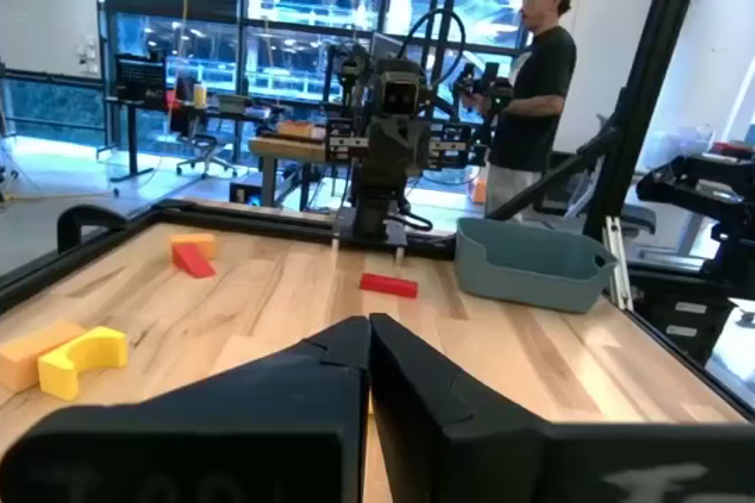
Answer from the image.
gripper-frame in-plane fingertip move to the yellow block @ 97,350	Left 8 inches, then down 6 inches
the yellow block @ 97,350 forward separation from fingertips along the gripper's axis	9 inches
